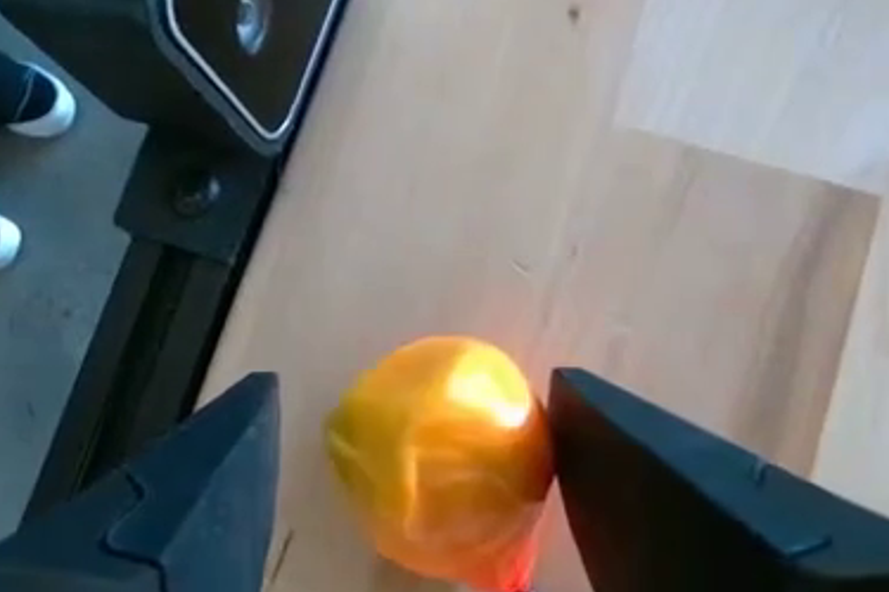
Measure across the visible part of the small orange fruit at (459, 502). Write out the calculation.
Real span ≈ 2.5 cm
Edge pixels: (362, 522), (553, 484)
Span in the image = √((553 − 362)² + (522 − 484)²) = 195 px
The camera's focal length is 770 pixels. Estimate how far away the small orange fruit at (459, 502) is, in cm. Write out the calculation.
Distance = focal length × real span / span in the image = 770 × 2.5 / 195 = 9.9 cm
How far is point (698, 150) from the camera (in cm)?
12.3
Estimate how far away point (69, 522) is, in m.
0.063
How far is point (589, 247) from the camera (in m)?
0.122
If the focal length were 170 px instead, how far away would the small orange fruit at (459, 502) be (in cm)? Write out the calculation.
Distance = focal length × real span / span in the image = 170 × 2.5 / 195 = 2.2 cm
